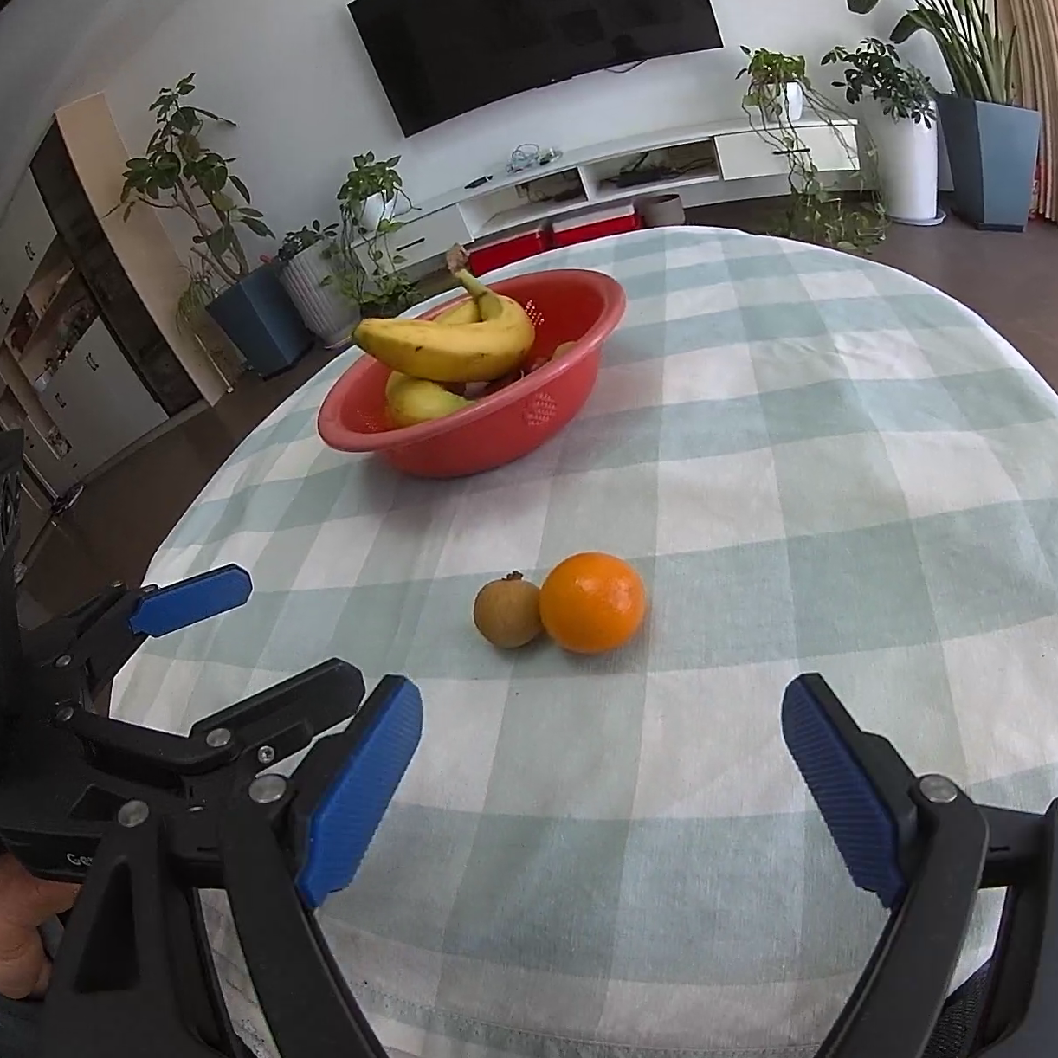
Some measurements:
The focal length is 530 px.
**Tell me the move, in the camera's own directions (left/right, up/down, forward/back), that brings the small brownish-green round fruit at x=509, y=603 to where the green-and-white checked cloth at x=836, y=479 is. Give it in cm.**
13.6 centimeters right, 5.0 centimeters up, 2.0 centimeters forward

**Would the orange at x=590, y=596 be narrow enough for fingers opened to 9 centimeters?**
Yes

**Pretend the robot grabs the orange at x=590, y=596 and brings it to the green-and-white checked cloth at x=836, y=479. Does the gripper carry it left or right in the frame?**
Right

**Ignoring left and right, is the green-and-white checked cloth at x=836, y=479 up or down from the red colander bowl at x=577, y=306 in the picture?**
Down

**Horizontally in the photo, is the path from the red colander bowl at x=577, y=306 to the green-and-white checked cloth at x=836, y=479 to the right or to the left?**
Right

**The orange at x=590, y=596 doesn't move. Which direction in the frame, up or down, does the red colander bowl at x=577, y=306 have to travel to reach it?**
Down

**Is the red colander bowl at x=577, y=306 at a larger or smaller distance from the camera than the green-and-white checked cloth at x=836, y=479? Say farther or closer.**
Farther

